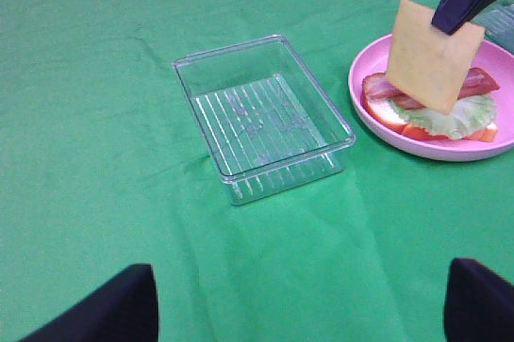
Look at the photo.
**Approach-axis distance from fingertips to the thin yellow cheese slice located at (430, 60), please.**
339mm.

**As the gripper's camera sees it, which way, up or down, to aim at the thin yellow cheese slice located at (430, 60)?**
Up.

**How far do the fingertips need to slide left or right to match up with the thin yellow cheese slice located at (430, 60)?**
126mm to the right.

